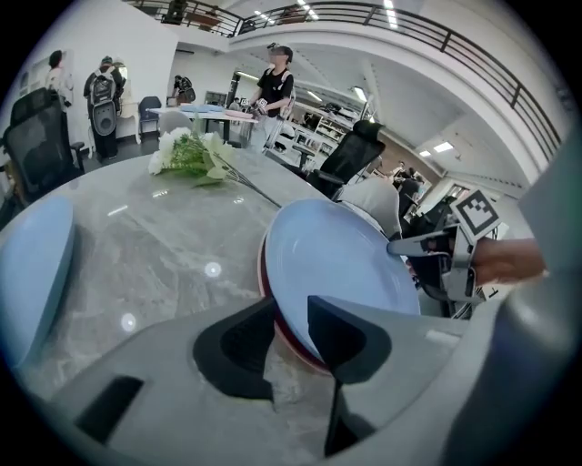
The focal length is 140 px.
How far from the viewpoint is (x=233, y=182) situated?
0.858 feet

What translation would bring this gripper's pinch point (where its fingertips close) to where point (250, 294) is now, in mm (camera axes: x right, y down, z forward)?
(-52, 18, 30)

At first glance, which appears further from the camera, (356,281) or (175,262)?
(356,281)

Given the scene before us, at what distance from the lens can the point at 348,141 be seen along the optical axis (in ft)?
3.554

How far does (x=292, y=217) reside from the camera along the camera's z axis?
0.183 m

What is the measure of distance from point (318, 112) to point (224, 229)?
2.831 metres

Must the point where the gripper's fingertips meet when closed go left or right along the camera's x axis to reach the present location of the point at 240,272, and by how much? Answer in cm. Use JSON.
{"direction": "left", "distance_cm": 6.7}

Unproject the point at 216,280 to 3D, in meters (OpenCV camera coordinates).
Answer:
(-0.081, 0.056, 0.135)

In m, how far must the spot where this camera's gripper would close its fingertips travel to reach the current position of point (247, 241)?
0.107

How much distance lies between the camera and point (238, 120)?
2.760ft

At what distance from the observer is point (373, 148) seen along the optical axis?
2.863 ft

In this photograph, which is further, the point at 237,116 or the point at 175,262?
the point at 237,116

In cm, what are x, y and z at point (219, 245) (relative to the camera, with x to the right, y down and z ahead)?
(-9.1, 2.0, 16.4)

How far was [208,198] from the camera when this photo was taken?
0.209 meters

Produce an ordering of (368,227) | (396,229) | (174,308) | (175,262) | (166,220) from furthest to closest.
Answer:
(396,229) → (368,227) → (166,220) → (175,262) → (174,308)

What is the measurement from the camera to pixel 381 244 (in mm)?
196

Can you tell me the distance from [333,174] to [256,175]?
1073mm

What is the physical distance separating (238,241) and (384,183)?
106.2 centimetres

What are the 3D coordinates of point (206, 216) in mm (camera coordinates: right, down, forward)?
(-125, -20, 185)

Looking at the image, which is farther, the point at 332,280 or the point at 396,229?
the point at 396,229

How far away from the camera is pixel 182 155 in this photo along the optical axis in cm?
19.6

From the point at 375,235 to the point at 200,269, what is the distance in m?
0.248

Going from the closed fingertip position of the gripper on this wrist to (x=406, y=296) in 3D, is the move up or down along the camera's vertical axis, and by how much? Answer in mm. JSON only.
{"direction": "down", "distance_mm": 46}

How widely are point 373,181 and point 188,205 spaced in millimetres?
1071

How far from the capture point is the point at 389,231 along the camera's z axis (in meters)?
0.837

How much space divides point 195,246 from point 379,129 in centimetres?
125.9

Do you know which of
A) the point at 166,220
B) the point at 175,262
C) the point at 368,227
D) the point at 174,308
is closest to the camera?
the point at 174,308
